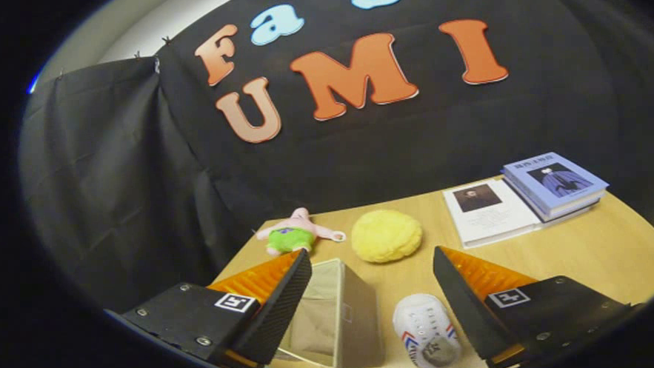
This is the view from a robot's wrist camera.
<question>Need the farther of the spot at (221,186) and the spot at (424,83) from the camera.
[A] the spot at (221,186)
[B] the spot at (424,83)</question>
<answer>A</answer>
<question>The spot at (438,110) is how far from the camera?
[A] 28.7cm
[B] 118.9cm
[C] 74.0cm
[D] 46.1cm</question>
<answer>C</answer>
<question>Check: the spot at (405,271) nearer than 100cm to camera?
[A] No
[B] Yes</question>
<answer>B</answer>
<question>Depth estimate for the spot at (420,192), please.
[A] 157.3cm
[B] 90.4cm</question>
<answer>B</answer>
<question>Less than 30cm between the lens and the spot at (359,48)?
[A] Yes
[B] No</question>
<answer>B</answer>
